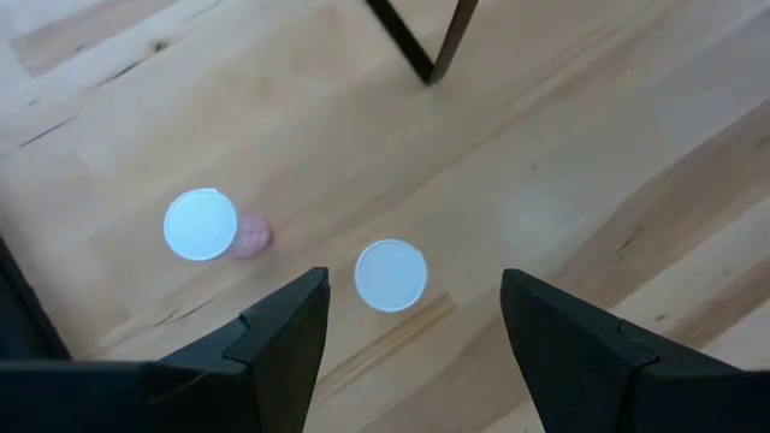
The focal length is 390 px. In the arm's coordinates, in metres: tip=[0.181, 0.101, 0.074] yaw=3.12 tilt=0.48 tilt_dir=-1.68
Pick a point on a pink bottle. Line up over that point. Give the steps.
Pink bottle: pixel (206, 226)
Where the gripper would land: (400, 279)
Error right in the image ≈ -0.074 m
Error up in the image ≈ 0.020 m
Image right, in the arm's axes = (cos(yaw), sin(yaw)) = (cos(3.12), sin(3.12)) = (-1.000, 0.022)
Image up, in the arm's axes = (-sin(yaw), cos(yaw)) = (-0.022, -1.000)
Move = error right × image right + error up × image up = -0.074 × (-1.000, 0.022) + 0.020 × (-0.022, -1.000) = (0.074, -0.022) m
New position = tip + move = (0.181, 0.101) + (0.074, -0.022) = (0.255, 0.079) m
Distance to move = √(0.074² + (-0.022)²) = 0.077 m
Already lined up (within 0.02 m)? 0.077 ≥ 0.02, so no
